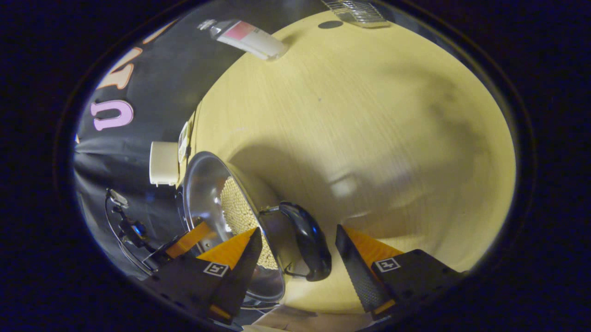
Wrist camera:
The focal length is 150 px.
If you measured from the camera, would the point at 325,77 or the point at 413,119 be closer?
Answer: The closer one is the point at 413,119.
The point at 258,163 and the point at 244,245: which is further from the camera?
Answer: I'd go with the point at 258,163.
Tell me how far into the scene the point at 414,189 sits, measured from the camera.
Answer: Close to 107 millimetres.
